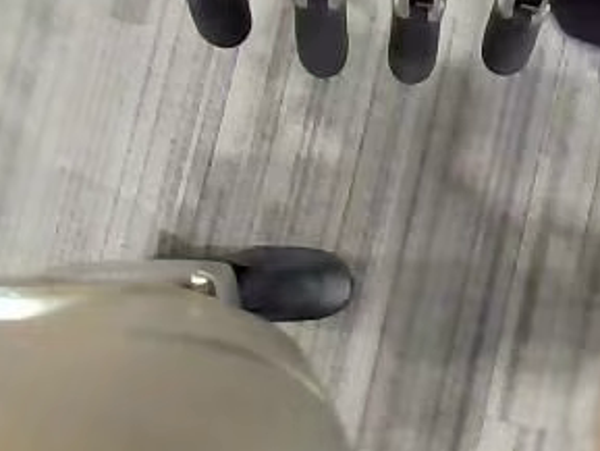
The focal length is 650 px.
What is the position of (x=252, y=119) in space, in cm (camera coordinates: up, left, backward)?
(9.7, 4.1, -60.8)

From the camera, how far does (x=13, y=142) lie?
618mm

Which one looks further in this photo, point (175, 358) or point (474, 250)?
point (474, 250)

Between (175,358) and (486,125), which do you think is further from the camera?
(486,125)

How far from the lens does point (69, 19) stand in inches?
24.31

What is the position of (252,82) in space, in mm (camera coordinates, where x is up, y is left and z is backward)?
(132, 41, -609)

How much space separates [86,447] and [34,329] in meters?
0.036

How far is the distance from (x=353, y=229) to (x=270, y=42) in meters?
0.188

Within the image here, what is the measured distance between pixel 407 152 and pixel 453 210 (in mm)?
71

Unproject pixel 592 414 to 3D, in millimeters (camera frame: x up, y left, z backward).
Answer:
(-185, -286, -605)

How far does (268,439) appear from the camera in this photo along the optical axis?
15.9cm

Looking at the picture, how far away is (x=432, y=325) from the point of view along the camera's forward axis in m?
0.607

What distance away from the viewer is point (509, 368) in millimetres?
606

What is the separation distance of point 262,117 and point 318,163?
0.065 m

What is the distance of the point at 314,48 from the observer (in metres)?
0.188

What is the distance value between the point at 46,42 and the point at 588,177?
1.690 ft

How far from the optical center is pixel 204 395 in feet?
0.512

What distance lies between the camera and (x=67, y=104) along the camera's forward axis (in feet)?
2.018

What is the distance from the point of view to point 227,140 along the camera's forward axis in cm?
60.8

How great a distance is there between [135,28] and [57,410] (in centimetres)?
53.6

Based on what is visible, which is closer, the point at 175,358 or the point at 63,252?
the point at 175,358
